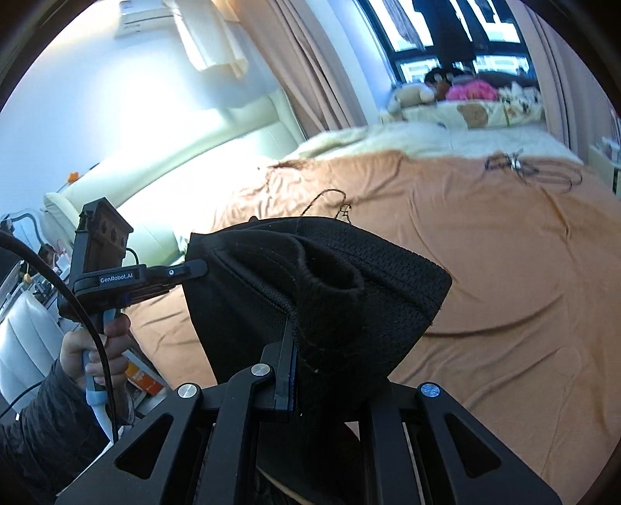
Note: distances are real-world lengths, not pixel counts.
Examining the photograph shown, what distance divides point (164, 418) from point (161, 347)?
0.392 meters

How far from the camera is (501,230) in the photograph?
26.8 cm

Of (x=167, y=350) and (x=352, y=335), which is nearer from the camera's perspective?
(x=352, y=335)

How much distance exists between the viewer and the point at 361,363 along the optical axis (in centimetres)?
7.4

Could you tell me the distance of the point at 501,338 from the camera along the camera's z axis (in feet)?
0.541

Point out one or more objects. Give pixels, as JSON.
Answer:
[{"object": "cream blanket", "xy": [408, 136]}, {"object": "garment", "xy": [318, 287]}, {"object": "dark sleeve", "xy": [42, 431]}]

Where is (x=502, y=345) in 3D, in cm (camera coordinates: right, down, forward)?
(16.7, 7.3, 15.9)

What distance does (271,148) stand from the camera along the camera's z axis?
151.4 cm

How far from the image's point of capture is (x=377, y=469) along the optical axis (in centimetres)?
4.2

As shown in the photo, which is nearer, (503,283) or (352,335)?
(352,335)

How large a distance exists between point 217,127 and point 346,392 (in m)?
1.492

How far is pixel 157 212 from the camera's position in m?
0.915

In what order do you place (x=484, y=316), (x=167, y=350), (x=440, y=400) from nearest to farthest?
(x=440, y=400)
(x=484, y=316)
(x=167, y=350)

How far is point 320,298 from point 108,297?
0.204 meters

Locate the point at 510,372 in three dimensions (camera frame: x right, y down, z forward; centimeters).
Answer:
(16.0, 8.8, 13.5)

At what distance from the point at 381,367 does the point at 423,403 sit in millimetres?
19

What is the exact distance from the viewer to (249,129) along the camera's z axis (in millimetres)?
1388

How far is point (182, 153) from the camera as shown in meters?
1.040
